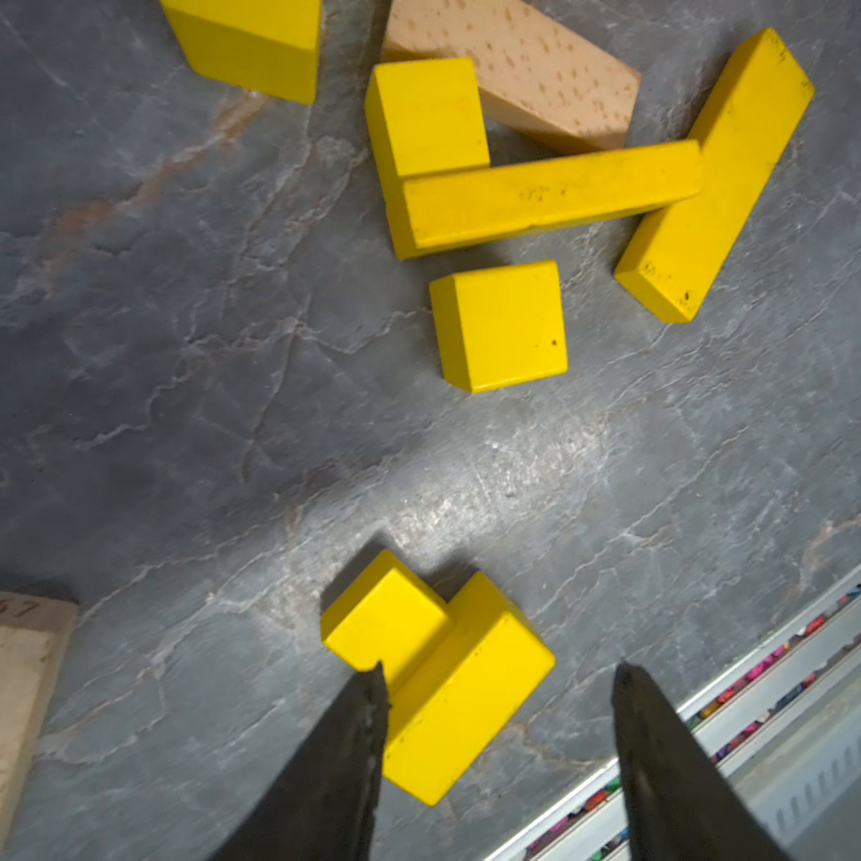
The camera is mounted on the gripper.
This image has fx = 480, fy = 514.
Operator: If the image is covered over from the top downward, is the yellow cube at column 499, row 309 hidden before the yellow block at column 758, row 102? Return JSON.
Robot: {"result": "no"}
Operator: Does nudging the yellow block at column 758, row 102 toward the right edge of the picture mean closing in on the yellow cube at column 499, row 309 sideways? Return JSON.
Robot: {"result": "no"}
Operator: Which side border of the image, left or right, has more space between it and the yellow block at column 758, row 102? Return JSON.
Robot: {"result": "left"}
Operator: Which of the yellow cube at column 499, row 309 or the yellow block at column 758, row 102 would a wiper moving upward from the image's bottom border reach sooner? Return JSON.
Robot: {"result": "the yellow cube"}
